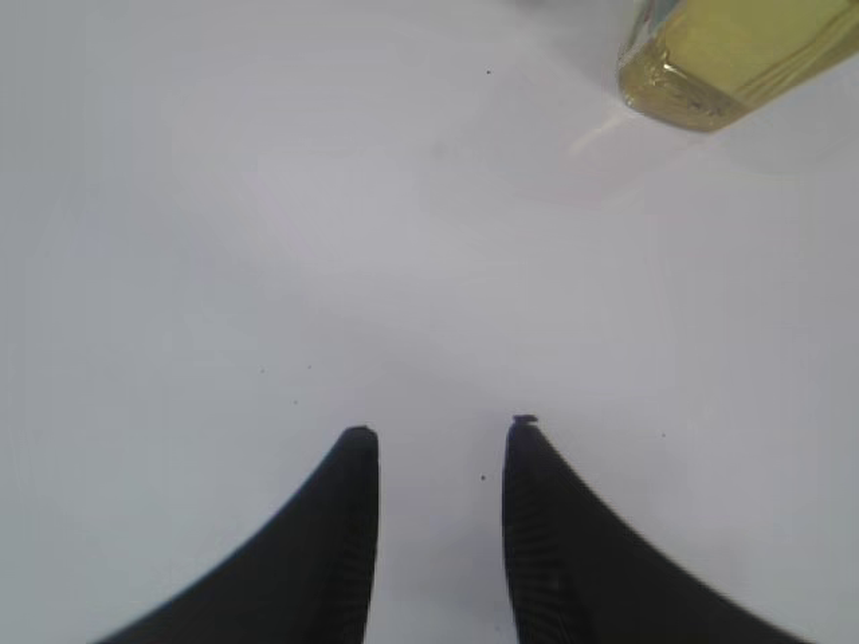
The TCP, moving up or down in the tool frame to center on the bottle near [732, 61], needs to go 6.7 cm up.
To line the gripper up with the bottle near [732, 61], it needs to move 11.0 cm right.
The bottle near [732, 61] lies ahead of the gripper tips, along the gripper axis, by 16.4 cm.
